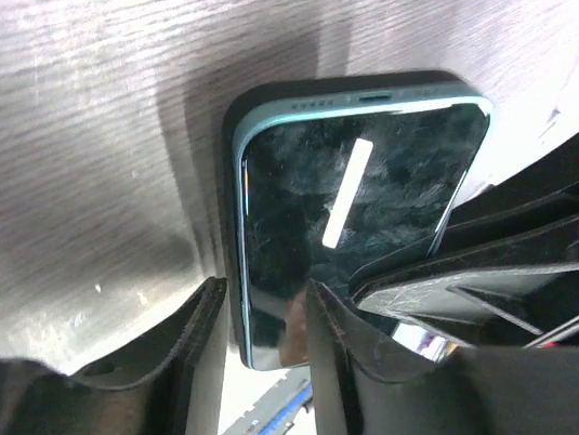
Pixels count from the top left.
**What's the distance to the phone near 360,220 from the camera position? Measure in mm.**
135 millimeters

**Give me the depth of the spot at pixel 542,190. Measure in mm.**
169 millimeters

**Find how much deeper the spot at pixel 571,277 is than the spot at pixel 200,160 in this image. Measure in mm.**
44 millimeters

